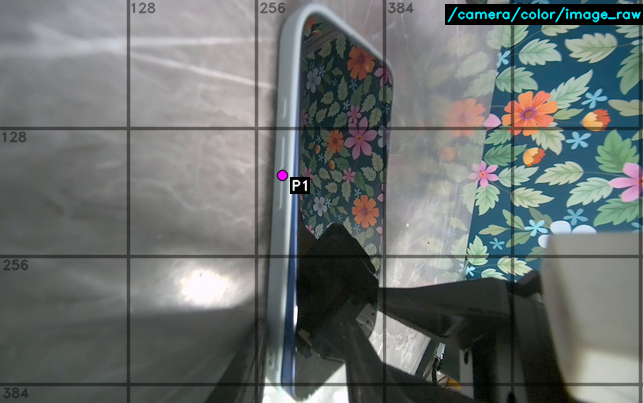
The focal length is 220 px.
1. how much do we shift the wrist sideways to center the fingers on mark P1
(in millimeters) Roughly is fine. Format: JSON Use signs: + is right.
{"right_mm": -10}
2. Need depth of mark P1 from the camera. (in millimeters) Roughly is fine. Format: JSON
{"result_mm": 86}
